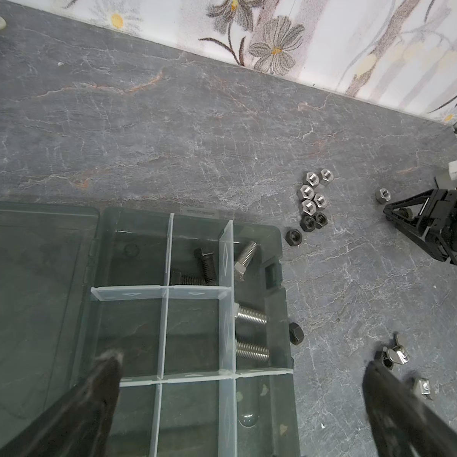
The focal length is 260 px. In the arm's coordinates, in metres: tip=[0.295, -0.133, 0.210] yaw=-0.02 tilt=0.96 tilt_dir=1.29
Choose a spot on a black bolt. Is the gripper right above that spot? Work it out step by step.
Black bolt: at (206, 258)
Where the gripper would land: (172, 362)
Offset right in the image ≈ 0.026 m
Offset up in the image ≈ 0.103 m
Image right, in the arm's axes = (cos(yaw), sin(yaw)) = (cos(-0.02), sin(-0.02)) = (1.000, -0.020)
Image up, in the arm's axes = (-sin(yaw), cos(yaw)) = (0.020, 1.000)
Move = offset right × image right + offset up × image up = 0.026 × (1.000, -0.020) + 0.103 × (0.020, 1.000) = (0.028, 0.102) m
New position = tip + move = (0.295, -0.133) + (0.028, 0.102) = (0.323, -0.031) m
Distance to move = √(0.028² + 0.102²) = 0.106 m
Lined up (within 0.02 m)? 0.106 ≥ 0.02, so no
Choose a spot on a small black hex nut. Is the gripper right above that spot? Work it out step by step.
Small black hex nut: at (292, 237)
Where the gripper would land: (172, 362)
Offset right in the image ≈ 0.155 m
Offset up in the image ≈ 0.151 m
Image right, in the arm's axes = (cos(yaw), sin(yaw)) = (cos(-0.02), sin(-0.02)) = (1.000, -0.020)
Image up, in the arm's axes = (-sin(yaw), cos(yaw)) = (0.020, 1.000)
Move = offset right × image right + offset up × image up = 0.155 × (1.000, -0.020) + 0.151 × (0.020, 1.000) = (0.158, 0.148) m
New position = tip + move = (0.295, -0.133) + (0.158, 0.148) = (0.453, 0.015) m
Distance to move = √(0.158² + 0.148²) = 0.216 m
Lined up (within 0.02 m)? 0.216 ≥ 0.02, so no
